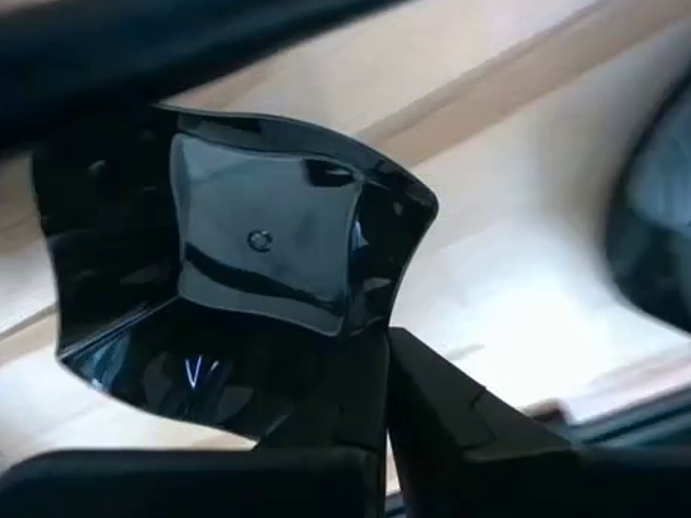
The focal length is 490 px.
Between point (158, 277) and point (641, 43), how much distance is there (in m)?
0.137

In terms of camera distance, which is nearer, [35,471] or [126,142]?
[35,471]

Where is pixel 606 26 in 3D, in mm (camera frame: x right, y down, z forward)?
(67, -59, 126)

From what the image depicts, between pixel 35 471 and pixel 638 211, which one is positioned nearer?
pixel 35 471

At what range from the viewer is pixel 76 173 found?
0.370 ft

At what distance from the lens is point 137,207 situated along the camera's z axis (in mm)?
114

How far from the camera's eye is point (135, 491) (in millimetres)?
35

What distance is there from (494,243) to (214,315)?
0.293 feet

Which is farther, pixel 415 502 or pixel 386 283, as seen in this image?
pixel 386 283

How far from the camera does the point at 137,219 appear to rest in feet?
0.377

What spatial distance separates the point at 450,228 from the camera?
15.4cm

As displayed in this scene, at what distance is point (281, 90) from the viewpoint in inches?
5.23

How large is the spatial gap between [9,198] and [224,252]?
80 millimetres

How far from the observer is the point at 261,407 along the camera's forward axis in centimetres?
12.5

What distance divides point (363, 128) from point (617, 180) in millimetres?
77

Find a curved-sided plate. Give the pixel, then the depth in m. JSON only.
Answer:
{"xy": [249, 263], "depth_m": 0.115}

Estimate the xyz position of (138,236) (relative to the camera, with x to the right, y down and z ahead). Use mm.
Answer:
(-49, -5, 116)

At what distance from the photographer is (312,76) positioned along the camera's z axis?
131 millimetres
